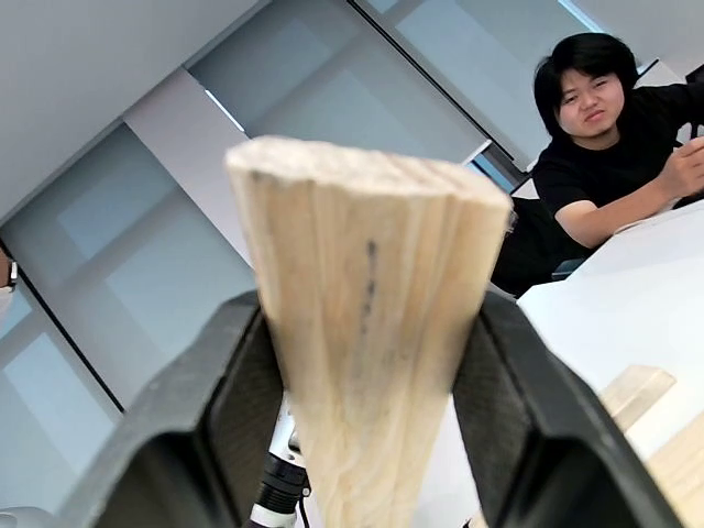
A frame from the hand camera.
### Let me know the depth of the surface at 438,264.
6cm

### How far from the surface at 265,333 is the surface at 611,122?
113cm

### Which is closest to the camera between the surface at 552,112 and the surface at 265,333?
The surface at 265,333

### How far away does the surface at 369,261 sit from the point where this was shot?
6cm

